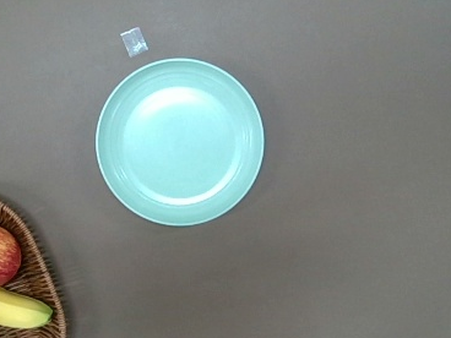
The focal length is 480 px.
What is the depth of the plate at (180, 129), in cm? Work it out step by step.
Physical span ≈ 19.6 cm
Edges: (121, 201), (238, 83)
Span in the image = √((238 - 121)² + (201 - 83)²) = 166 px
Distance from the camera = focal length · physical span / span in the image = 480 · 19.6 / 166 = 56.7 cm
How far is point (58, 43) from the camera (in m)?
0.572
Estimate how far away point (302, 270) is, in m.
0.599
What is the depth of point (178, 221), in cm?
57.2
